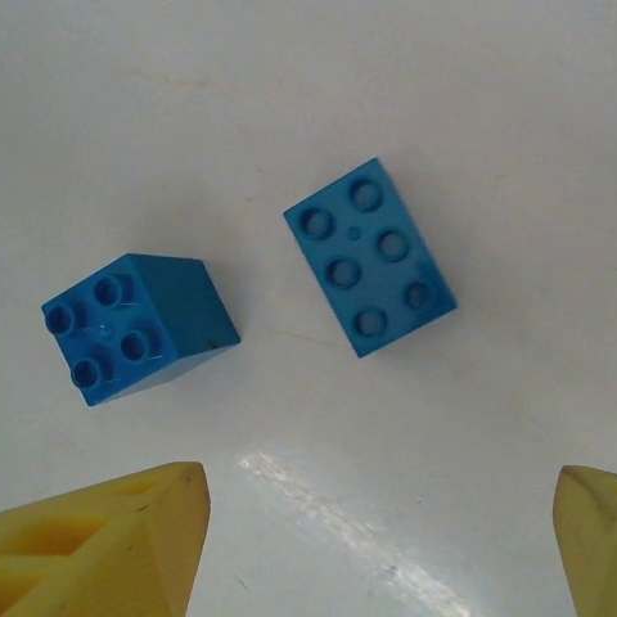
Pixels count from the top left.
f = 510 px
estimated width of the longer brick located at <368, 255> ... 3.0 cm
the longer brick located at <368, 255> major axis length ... 4.6 cm
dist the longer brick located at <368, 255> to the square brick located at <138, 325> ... 6.4 cm
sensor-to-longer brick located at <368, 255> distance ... 14.0 cm
